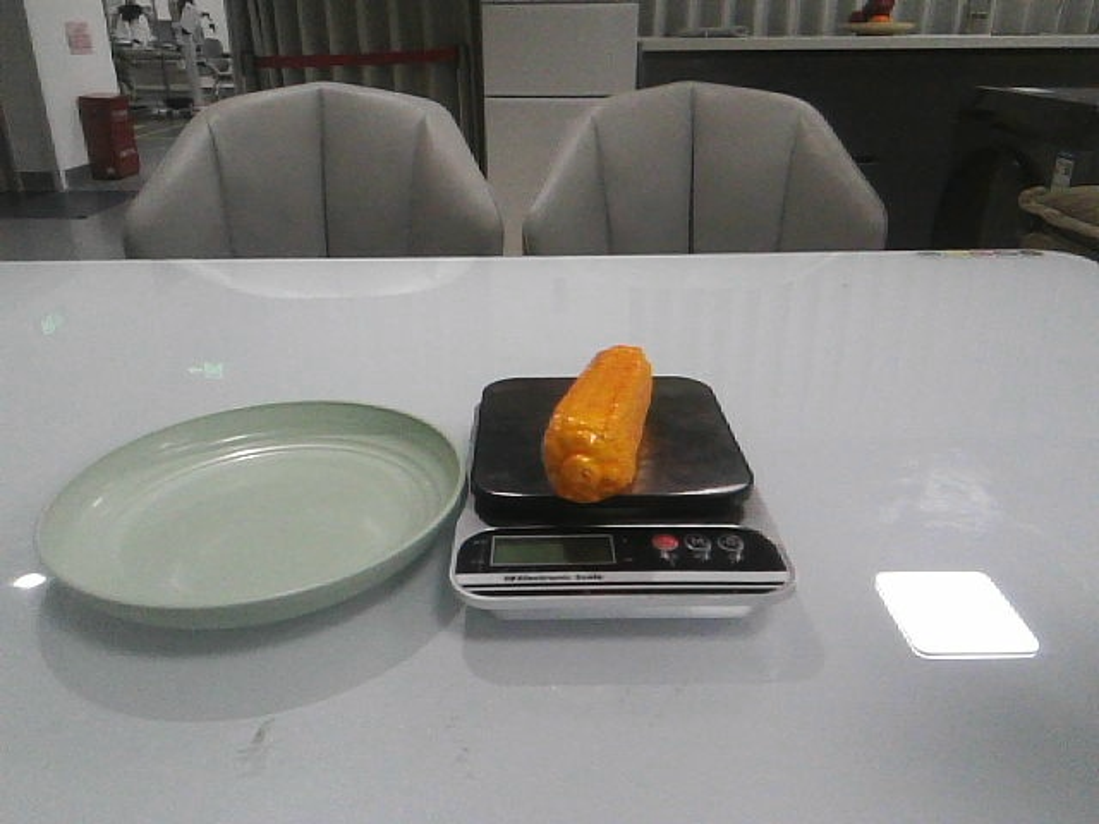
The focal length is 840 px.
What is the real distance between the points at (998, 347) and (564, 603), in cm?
51.0
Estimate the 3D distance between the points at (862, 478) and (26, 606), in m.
0.434
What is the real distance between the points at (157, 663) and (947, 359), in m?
0.587
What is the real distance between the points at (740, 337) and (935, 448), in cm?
22.1
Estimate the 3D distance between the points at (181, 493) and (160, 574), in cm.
8.0
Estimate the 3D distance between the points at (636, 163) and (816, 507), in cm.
84.7
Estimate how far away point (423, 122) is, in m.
1.204
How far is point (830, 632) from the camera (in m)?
0.364
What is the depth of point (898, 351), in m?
0.681
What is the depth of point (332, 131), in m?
1.223
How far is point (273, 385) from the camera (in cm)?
62.1
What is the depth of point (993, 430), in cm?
54.6
